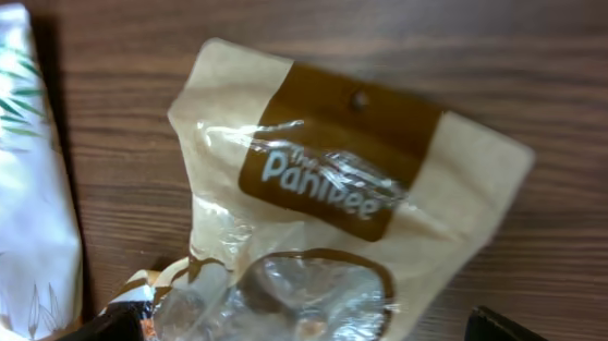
### Is the bag at (x=326, y=207) or the tube at (x=10, y=186) nearer my end effector?
The closer one is the bag.

